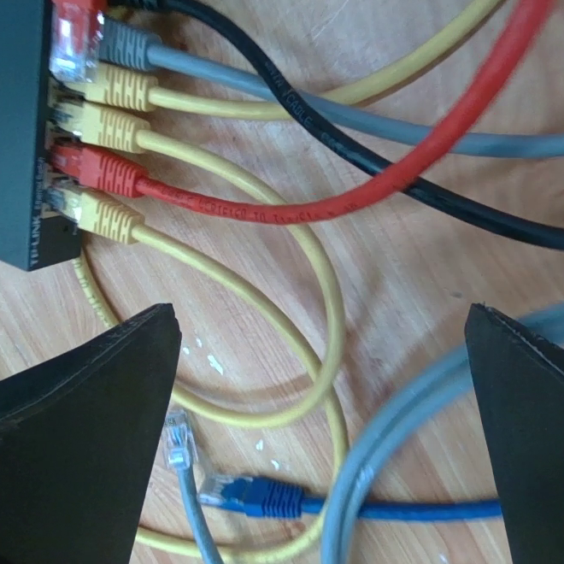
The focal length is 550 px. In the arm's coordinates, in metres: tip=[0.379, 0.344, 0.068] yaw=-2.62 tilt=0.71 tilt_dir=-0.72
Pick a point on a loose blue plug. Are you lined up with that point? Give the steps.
Loose blue plug: pixel (265, 496)
Where the gripper would land if it went straight down: (357, 276)
Offset right in the image ≈ -0.037 m
Offset up in the image ≈ -0.093 m
Image right, in the arm's axes = (cos(yaw), sin(yaw)) = (cos(-2.62), sin(-2.62)) = (-0.867, -0.498)
Image up, in the arm's axes = (-sin(yaw), cos(yaw)) = (0.498, -0.867)
Move = offset right · image right + offset up · image up = -0.037 · (-0.867, -0.498) + (-0.093) · (0.498, -0.867) = (-0.014, 0.099) m
Goal = tip + move = (0.379, 0.344) + (-0.014, 0.099) = (0.365, 0.443) m
Distance to move = √((-0.014)² + 0.099²) = 0.100 m
Lined up (within 0.02 m)? 0.100 ≥ 0.02, so no
